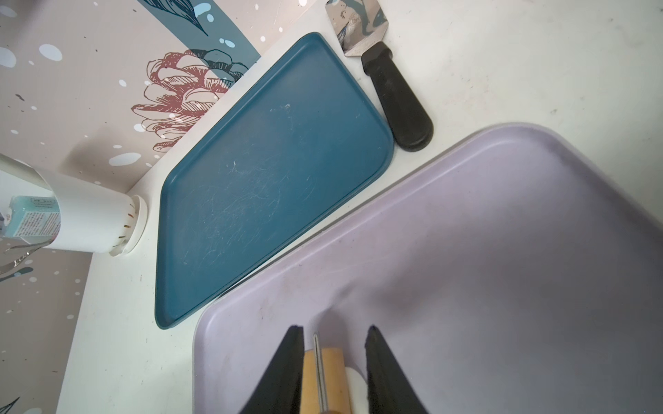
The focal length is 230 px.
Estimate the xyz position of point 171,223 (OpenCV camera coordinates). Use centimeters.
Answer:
(-27.3, 2.9, 39.3)

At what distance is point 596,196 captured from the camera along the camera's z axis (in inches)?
5.59

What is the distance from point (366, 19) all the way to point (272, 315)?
35.1 centimetres

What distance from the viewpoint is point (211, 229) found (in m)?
0.328

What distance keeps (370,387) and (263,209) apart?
24.3 cm

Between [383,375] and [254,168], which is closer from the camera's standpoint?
[383,375]

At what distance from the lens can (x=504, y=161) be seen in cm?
17.3

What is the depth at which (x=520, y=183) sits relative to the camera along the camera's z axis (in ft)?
0.538

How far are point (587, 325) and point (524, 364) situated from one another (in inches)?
1.51

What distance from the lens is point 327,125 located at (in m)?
0.276

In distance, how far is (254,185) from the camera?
31.0cm

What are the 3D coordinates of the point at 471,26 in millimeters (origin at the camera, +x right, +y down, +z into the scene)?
(135, -162, 226)

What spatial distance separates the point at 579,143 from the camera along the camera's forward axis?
0.156 m

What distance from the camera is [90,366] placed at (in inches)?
15.45

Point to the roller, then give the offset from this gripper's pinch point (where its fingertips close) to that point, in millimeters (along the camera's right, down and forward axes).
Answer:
(332, 376), offset (-1, 66, 74)

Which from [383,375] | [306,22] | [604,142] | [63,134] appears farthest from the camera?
[63,134]

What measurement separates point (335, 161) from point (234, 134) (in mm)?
211

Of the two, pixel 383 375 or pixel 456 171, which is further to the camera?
pixel 456 171
